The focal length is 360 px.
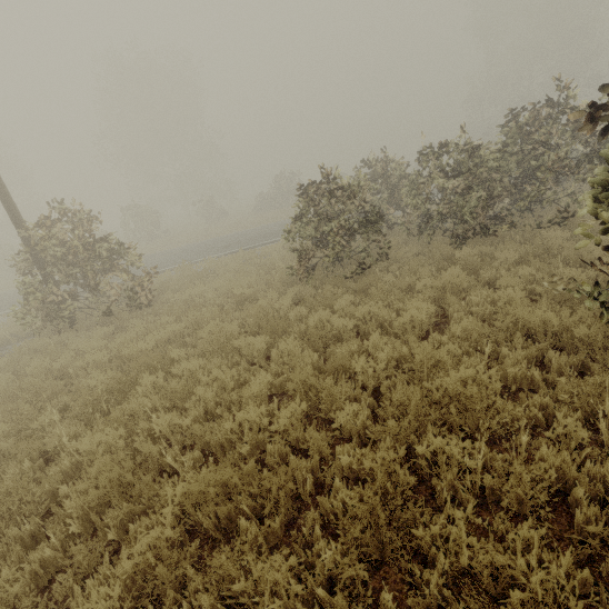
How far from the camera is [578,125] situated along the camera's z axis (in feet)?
29.1

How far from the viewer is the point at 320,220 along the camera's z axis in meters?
8.90

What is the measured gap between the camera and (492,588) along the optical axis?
98.9 inches

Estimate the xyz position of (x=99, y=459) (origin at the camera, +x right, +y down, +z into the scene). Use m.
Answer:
(-2.65, 2.02, 4.69)

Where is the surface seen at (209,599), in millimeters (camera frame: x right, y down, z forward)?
(-742, 2323, 2779)

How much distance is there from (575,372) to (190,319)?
7.62 meters

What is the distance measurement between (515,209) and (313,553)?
12316mm

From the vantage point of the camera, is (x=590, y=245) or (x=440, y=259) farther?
(x=440, y=259)

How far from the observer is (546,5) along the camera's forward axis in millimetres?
34945

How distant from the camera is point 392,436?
399 cm

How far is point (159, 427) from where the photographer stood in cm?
486

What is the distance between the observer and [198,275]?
1312 cm

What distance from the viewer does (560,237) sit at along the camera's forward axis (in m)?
8.45

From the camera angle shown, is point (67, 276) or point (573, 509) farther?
point (67, 276)

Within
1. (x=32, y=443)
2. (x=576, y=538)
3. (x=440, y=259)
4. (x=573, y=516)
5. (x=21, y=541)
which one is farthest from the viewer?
(x=440, y=259)

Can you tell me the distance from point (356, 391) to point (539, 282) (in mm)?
4457

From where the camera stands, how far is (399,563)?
117 inches

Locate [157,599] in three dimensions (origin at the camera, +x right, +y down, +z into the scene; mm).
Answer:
(-1322, 2666, 3208)

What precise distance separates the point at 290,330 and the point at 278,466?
364 cm

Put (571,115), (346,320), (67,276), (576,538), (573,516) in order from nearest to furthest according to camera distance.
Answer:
1. (576,538)
2. (573,516)
3. (571,115)
4. (346,320)
5. (67,276)

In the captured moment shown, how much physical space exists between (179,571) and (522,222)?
11812mm

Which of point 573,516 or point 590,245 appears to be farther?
point 590,245
